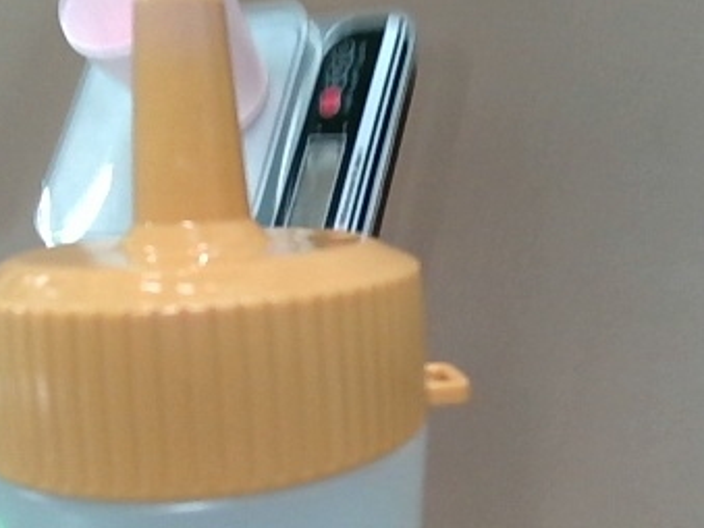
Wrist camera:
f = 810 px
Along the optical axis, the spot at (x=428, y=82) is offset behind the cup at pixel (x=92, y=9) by 0.073 m.
